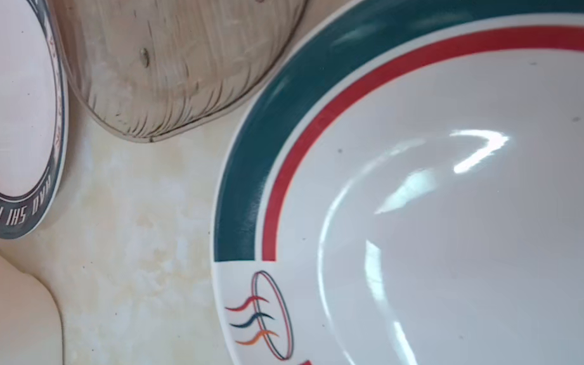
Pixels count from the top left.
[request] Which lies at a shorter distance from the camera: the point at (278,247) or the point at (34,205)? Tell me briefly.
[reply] Should be the point at (278,247).
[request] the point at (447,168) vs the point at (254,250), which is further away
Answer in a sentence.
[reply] I think the point at (254,250).
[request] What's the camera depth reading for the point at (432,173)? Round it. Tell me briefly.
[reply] 16 centimetres or so.
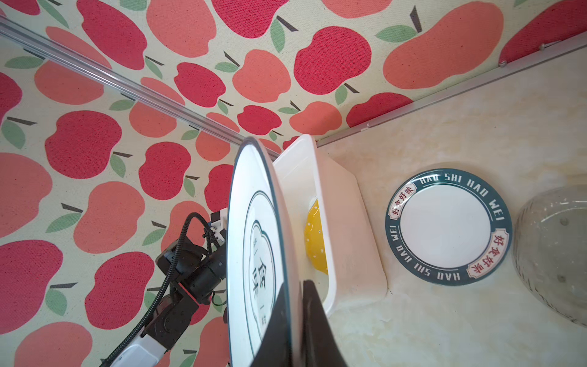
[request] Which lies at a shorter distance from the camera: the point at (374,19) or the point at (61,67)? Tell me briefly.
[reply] Should be the point at (374,19).
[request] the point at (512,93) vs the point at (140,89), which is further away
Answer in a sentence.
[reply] I think the point at (140,89).
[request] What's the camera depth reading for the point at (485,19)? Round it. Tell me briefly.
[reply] 33 centimetres or so.
